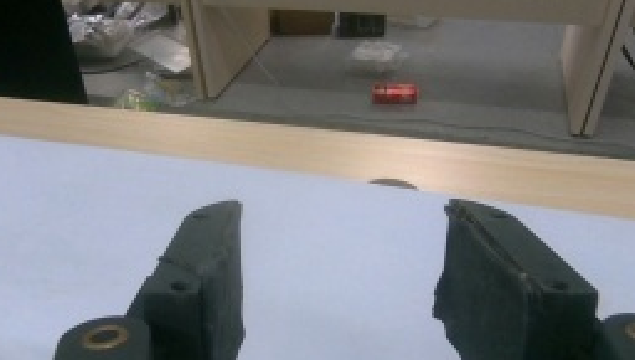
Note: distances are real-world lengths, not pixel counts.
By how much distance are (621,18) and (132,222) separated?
145.6 cm

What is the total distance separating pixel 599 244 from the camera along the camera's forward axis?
0.313m

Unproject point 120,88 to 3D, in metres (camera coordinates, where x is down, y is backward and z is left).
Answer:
(-0.340, -1.992, 0.734)

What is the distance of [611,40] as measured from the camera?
1.455 m

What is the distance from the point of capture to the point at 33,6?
1344 millimetres

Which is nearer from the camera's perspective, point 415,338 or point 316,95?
point 415,338

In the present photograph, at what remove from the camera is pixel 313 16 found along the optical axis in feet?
7.565

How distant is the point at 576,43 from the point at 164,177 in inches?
68.58

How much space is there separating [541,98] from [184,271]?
194.5 centimetres

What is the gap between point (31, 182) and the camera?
0.386 metres

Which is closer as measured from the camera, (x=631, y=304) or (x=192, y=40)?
(x=631, y=304)

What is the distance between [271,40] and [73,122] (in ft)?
6.214

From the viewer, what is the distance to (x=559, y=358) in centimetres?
7.1

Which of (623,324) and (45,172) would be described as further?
(45,172)

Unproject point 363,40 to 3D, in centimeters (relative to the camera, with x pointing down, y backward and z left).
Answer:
(-57.4, -228.2, -18.7)

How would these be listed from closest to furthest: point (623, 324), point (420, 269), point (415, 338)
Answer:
point (623, 324), point (415, 338), point (420, 269)

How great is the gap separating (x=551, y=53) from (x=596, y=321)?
7.428 feet

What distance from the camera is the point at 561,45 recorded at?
2156 millimetres

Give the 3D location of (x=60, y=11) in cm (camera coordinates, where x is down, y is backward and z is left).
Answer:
(-43.5, -138.3, 66.4)

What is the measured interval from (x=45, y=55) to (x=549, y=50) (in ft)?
5.821

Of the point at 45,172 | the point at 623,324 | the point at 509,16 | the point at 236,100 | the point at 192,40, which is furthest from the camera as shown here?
the point at 236,100

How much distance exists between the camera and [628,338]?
65mm

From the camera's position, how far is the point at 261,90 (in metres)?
1.945
